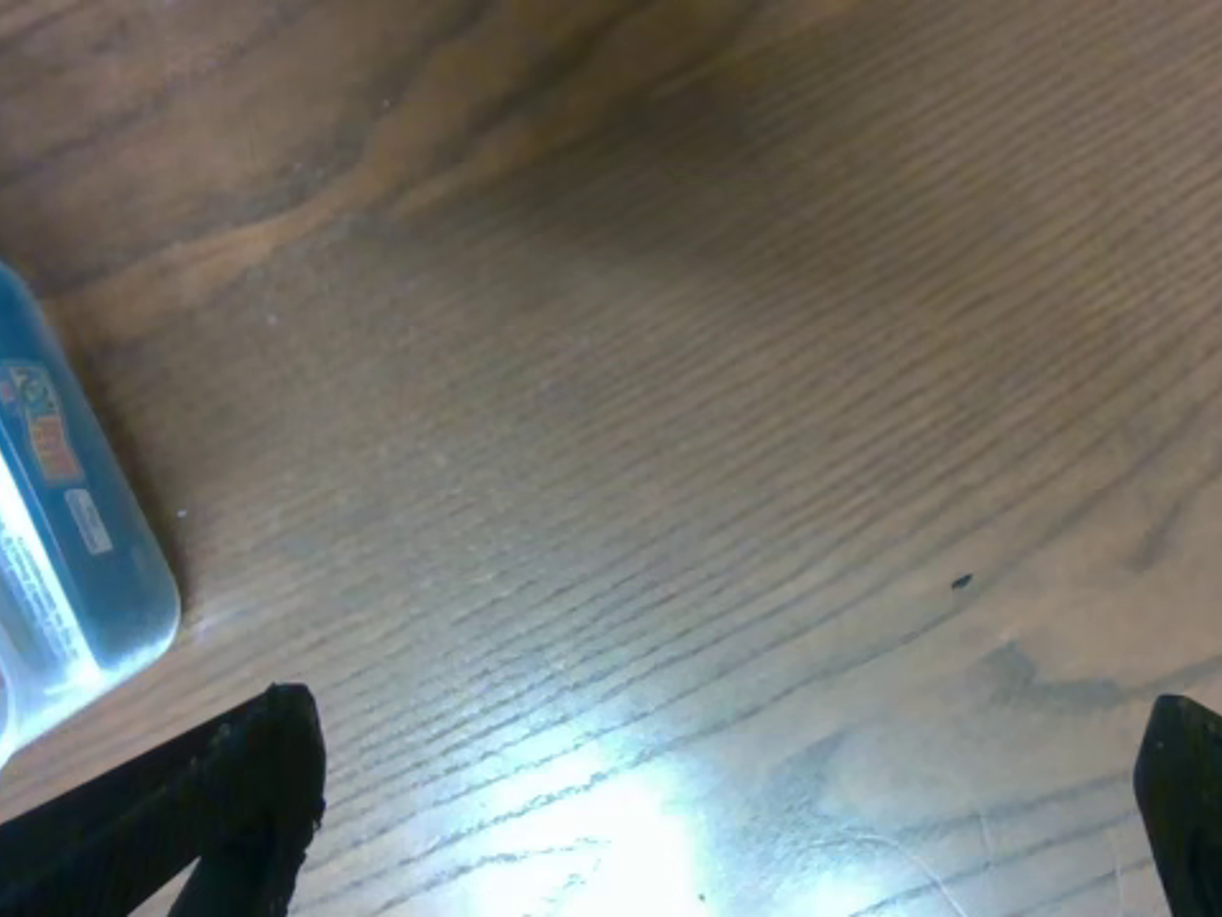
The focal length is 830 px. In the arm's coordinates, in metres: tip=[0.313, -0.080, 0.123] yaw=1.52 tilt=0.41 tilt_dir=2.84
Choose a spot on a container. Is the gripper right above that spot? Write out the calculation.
Container: at (49, 587)
Where the gripper would land: (677, 566)
Offset right in the picture ≈ -0.142 m
Offset up in the picture ≈ 0.002 m
Picture right, in the arm's axes = (cos(yaw), sin(yaw)) = (cos(1.52), sin(1.52)) = (0.051, 0.999)
Picture up, in the arm's axes = (-sin(yaw), cos(yaw)) = (-0.999, 0.051)
Move = offset right × picture right + offset up × picture up = -0.142 × (0.051, 0.999) + 0.002 × (-0.999, 0.051) = (-0.009, -0.142) m
Target = tip + move = (0.313, -0.080) + (-0.009, -0.142) = (0.304, -0.222) m
Distance to move = √((-0.009)² + (-0.142)²) = 0.142 m
Lined up (within 0.02 m)? 0.142 ≥ 0.02, so no
